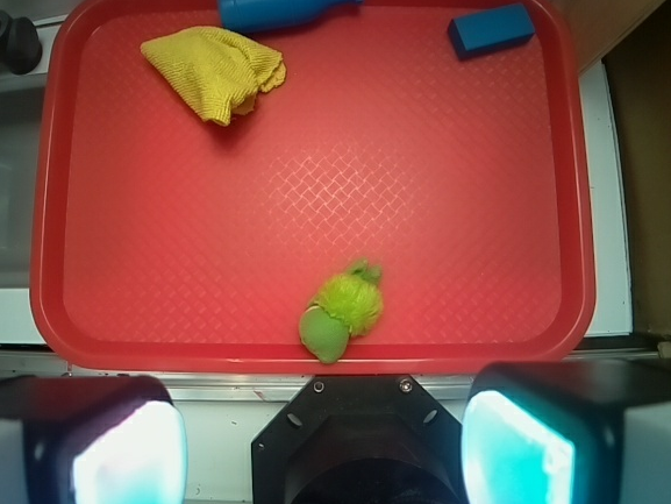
red tray (x, y): (306, 354)
the plush toy depth estimate: 26.1 centimeters.
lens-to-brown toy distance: Can't see any brown toy.
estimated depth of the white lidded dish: White lidded dish not visible.
the yellow cloth depth estimate: 26.5 centimeters.
